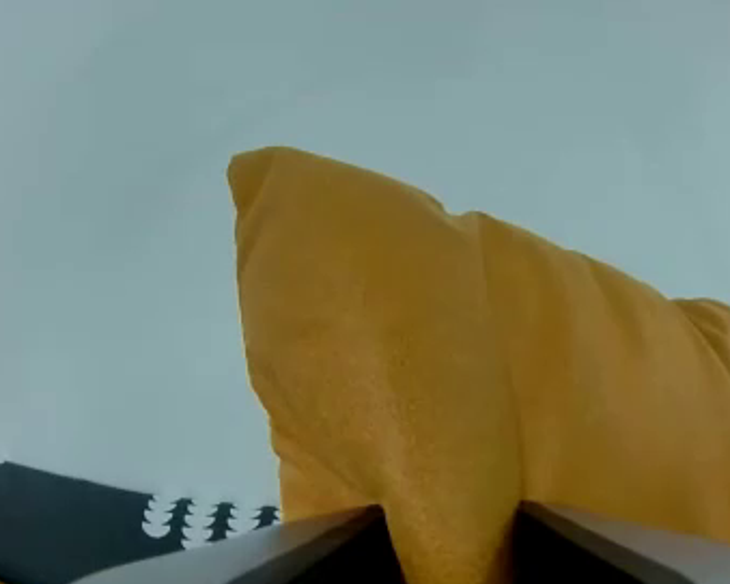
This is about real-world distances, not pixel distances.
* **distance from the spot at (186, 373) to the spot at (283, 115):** 350 mm
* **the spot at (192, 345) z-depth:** 429 mm
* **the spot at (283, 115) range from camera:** 420 mm
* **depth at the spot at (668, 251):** 450 mm
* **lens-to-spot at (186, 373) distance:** 429 mm
